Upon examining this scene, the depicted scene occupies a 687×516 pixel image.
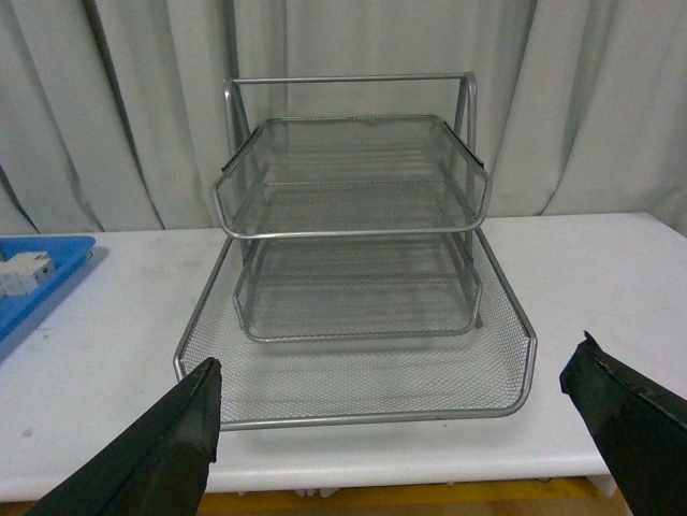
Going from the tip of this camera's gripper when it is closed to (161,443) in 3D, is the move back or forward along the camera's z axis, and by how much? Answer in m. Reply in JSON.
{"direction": "back", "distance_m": 0.028}

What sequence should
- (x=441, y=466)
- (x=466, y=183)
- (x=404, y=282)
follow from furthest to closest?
(x=404, y=282) → (x=466, y=183) → (x=441, y=466)

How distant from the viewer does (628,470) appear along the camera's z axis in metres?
0.083

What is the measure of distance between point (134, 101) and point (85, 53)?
0.082 m

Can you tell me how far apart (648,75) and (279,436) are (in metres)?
0.682

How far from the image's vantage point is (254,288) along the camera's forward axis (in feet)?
1.872

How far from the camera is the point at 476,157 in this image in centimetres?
45.9

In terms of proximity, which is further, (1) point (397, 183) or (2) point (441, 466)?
(1) point (397, 183)

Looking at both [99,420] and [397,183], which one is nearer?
[99,420]

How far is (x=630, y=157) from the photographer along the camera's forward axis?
26.53 inches

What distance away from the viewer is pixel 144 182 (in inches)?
27.87

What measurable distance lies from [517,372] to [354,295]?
29.0 centimetres

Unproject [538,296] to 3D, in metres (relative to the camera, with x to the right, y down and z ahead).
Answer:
(0.259, 0.044, 0.567)

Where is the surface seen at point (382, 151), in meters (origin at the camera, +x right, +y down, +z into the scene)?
(0.062, -0.181, 0.689)

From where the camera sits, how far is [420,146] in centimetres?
68.5

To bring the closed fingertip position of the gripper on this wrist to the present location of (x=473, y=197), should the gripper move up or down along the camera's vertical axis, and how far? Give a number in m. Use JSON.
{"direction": "up", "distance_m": 0.090}

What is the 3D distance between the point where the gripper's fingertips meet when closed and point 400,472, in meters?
0.304

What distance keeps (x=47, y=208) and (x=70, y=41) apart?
285mm

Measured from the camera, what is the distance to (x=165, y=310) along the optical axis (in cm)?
56.2

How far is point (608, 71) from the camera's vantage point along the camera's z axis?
0.591 m

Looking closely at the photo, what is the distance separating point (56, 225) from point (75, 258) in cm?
16.7

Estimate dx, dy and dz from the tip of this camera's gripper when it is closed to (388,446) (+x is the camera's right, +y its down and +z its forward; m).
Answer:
(0.031, 0.140, 0.276)

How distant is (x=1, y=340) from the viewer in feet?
1.683

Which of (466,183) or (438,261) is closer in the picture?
(466,183)

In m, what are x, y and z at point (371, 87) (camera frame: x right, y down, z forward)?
(0.042, -0.261, 0.635)

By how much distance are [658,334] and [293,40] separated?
0.597 metres

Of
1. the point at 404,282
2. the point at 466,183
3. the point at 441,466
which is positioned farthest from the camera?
the point at 404,282
